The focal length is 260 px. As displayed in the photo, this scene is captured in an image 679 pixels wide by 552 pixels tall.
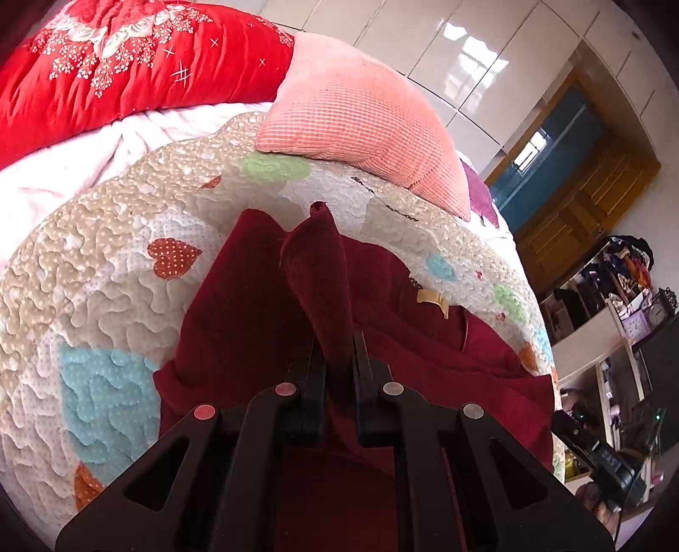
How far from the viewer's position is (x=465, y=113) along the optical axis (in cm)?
142.1

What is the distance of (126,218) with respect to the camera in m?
0.17

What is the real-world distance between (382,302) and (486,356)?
0.16m

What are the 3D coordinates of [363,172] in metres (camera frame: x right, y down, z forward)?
(0.045, -0.173, 0.402)

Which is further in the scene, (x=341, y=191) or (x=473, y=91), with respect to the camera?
(x=473, y=91)

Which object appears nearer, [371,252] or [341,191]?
[371,252]

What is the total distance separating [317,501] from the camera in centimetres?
10.8

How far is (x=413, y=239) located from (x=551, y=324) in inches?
84.23

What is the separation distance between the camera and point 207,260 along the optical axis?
0.19m

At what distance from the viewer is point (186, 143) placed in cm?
26.2

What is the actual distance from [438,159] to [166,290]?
41.9cm

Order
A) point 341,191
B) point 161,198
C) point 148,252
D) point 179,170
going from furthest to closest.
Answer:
point 341,191 → point 179,170 → point 161,198 → point 148,252

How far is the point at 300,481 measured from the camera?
0.11 metres

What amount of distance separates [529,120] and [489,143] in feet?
2.59

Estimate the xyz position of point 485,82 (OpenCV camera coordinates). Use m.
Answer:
(1.038, -1.365, 1.212)

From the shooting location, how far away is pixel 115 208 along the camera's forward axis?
16.8 centimetres

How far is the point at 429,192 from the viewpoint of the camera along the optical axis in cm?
43.5

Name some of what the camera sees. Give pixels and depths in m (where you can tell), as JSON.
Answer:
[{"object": "salmon pillow", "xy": [361, 115], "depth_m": 0.307}, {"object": "dark red garment", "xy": [238, 323], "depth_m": 0.140}, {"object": "tan neck label", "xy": [433, 299], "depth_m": 0.271}, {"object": "red floral quilt", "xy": [127, 60]}, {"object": "quilted bedspread", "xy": [106, 255]}]
